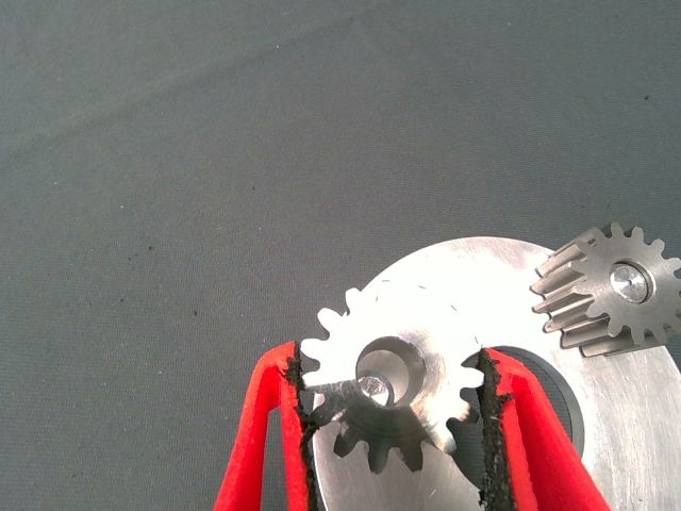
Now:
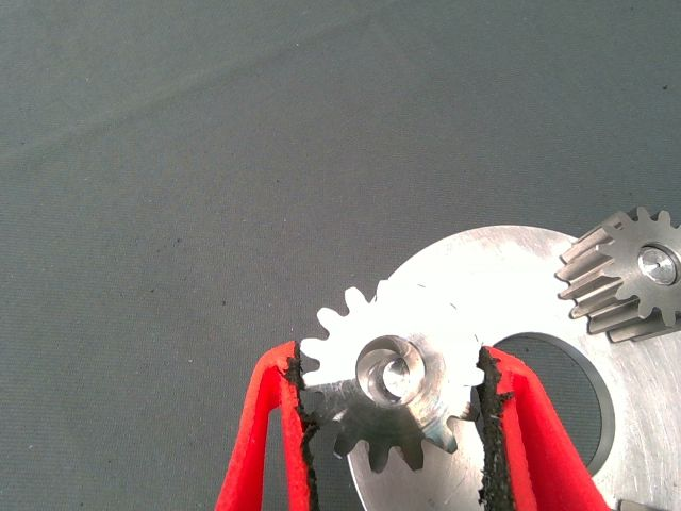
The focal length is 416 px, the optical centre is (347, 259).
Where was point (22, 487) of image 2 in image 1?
out of view
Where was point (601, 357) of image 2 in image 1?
[573, 371]
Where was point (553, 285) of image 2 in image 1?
[528, 298]
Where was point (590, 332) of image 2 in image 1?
[562, 347]
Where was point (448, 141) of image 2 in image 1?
[428, 148]
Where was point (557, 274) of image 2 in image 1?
[532, 287]
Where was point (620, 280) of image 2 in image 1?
[592, 297]
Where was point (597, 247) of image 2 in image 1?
[570, 264]
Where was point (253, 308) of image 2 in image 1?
[225, 318]
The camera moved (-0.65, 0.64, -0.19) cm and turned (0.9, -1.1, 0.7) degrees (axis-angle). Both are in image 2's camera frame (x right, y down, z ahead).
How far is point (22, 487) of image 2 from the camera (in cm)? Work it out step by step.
Same point in image 1: out of view, so can't triangulate
Estimated depth ≈ 12.9 cm
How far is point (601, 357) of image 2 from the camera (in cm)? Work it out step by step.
Same point in image 1: (573, 371)
Lens distortion: small
Without the rotation = (573, 371) rotated by (-0.9, 1.1, -0.7) degrees = (586, 376)
Disparity in y = 376 − 357 = 19 px
Pixels from centre = 376 − 259 = 117 px
Depth = (focal length × move down − pixels from centre × move ahead) / disparity = (416 × 0.64 − 117 × (-0.19)) / 19 = (266.24 − (-22.23)) / 19 = 288.47 / 19 = 15.2 cm
